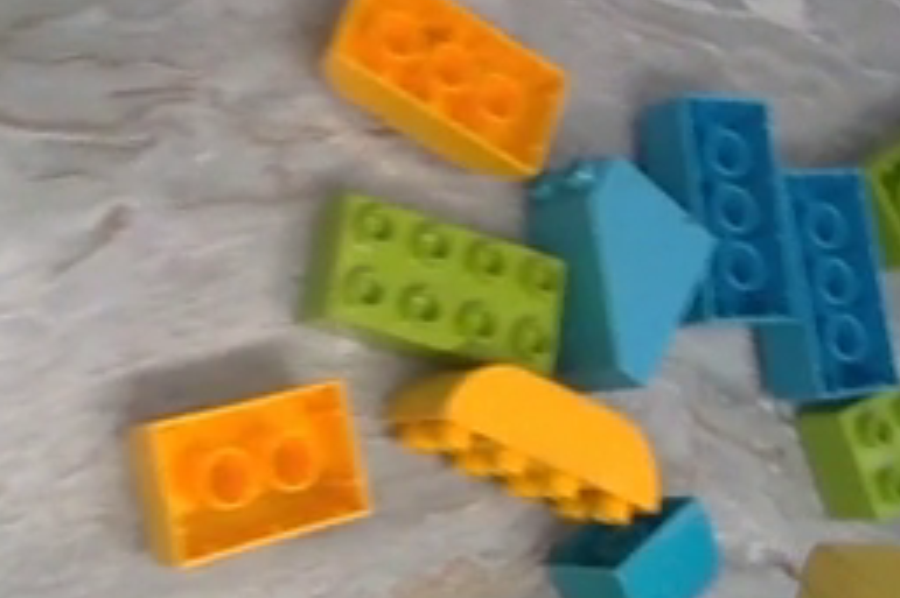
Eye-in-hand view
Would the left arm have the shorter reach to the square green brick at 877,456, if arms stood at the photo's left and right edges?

No.

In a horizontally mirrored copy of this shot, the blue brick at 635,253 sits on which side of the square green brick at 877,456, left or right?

Right.

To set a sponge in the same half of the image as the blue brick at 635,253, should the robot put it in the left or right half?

Right.

